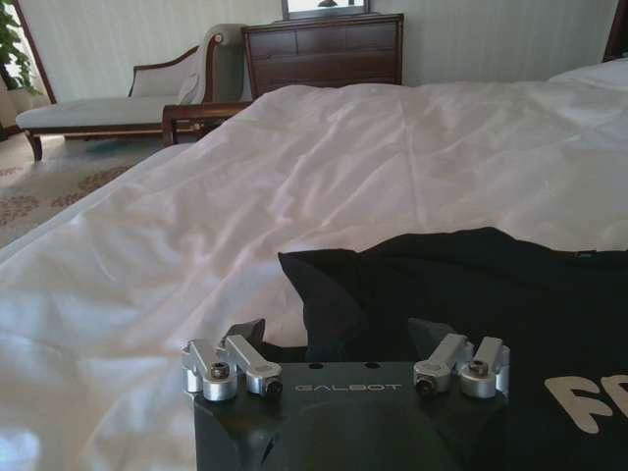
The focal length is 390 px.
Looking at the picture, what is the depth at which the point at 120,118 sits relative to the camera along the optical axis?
9.602ft

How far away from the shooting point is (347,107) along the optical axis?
3.518 ft

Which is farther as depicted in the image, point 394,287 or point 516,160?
point 516,160

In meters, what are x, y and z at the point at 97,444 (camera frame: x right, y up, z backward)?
(-0.140, -0.131, -0.246)

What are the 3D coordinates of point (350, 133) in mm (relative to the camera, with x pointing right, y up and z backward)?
(76, 231, -839)

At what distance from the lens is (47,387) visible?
0.29 metres

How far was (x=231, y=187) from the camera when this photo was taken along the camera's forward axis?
24.25 inches

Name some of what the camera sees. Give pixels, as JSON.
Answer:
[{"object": "sleeve", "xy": [335, 290]}]

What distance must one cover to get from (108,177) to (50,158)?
0.97 meters

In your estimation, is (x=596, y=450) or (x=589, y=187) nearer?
(x=596, y=450)

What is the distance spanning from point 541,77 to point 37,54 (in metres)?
4.33

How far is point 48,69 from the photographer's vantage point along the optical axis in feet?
11.51

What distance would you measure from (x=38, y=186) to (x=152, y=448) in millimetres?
2989

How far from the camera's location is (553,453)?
21.3 cm

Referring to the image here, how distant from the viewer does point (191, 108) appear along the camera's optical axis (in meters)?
1.63

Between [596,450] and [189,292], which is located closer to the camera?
[596,450]

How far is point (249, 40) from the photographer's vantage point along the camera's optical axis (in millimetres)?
2797

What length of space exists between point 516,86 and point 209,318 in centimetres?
132.7
